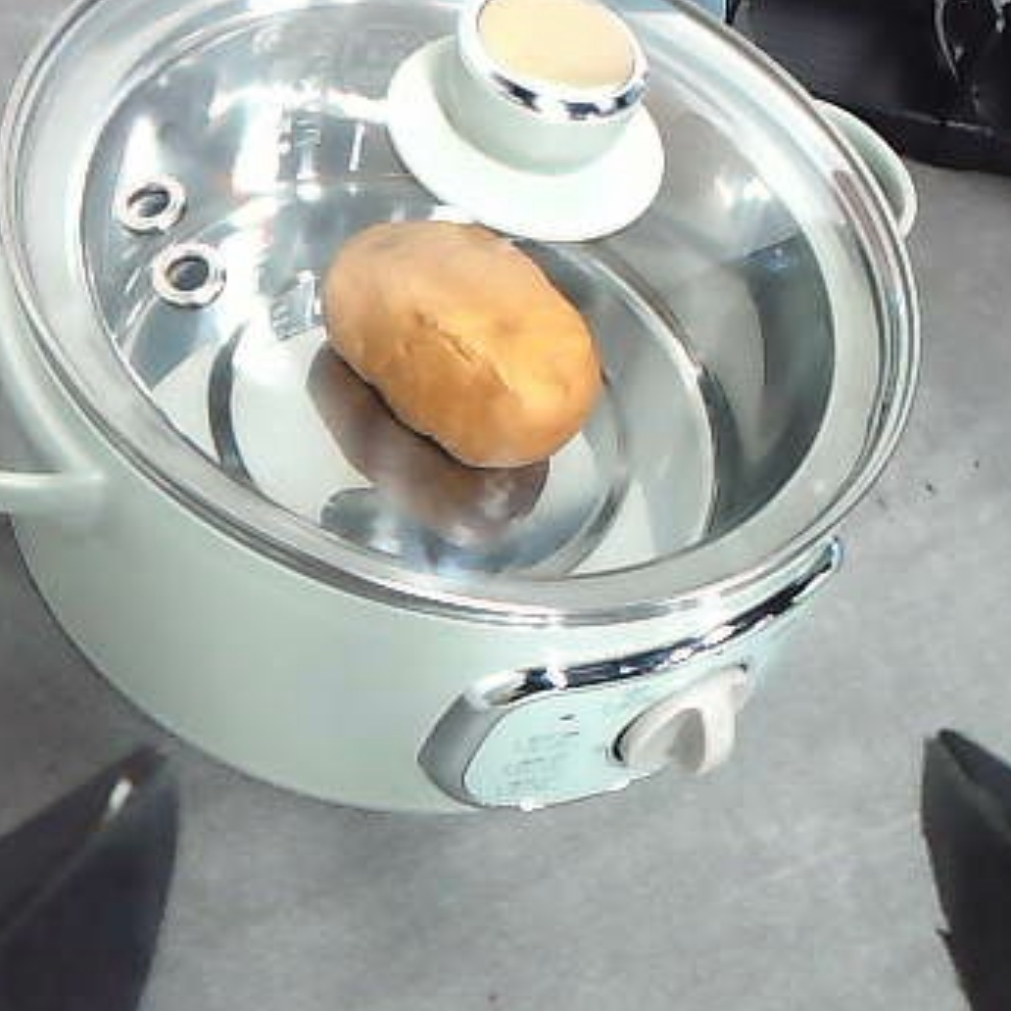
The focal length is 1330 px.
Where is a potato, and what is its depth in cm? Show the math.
Position in the image: (445, 315)
Endpoints: (360, 234), (566, 439)
Apparent size = √((566 - 360)² + (439 - 234)²) = 291 px
Actual size ≈ 9.0 cm
Distance = focal length · actual size / apparent size = 1330 · 9.0 / 291 = 41.1 cm
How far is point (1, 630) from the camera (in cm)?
40.0
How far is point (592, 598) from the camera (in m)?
0.30
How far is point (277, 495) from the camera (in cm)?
40.8
